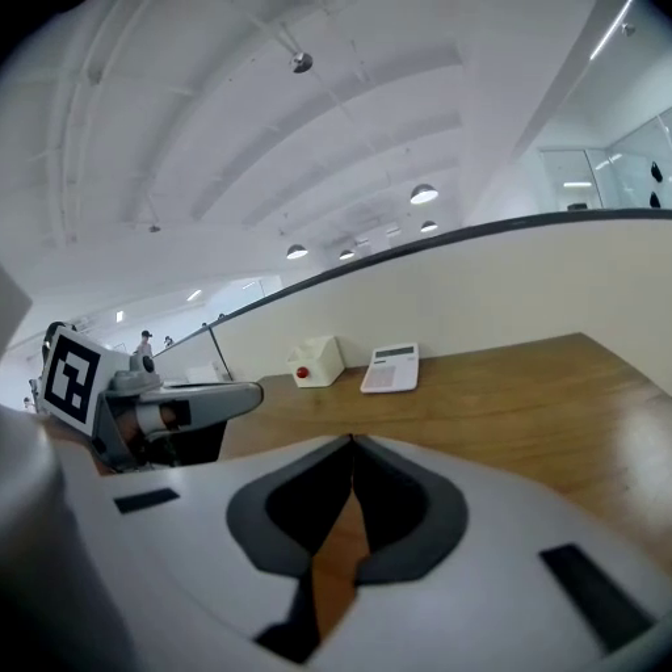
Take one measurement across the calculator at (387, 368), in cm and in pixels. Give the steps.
Real span ≈ 11.6 cm
Edges: (368, 368), (418, 368)
Apparent span = 418 − 368 = 50 px
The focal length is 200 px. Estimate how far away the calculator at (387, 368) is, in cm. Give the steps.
Distance = focal length × real span / apparent span = 200 × 11.6 / 50 = 46.4 cm
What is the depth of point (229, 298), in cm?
554.3
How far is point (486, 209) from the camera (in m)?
3.119
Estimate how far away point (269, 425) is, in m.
0.381
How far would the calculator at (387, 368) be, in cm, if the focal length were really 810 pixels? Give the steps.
Distance = focal length × real span / apparent span = 810 × 11.6 / 50 = 187.9 cm
